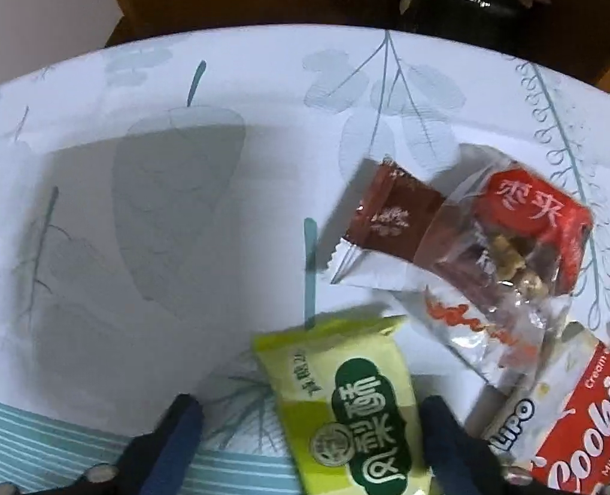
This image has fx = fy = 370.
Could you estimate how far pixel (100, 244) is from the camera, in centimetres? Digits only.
13.1

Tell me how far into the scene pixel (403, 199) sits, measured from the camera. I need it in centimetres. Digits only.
11.9

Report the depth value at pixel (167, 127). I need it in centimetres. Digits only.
14.8

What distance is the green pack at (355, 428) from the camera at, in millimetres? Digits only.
94

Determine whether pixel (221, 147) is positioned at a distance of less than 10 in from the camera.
yep

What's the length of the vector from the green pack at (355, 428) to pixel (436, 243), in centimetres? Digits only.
6.0

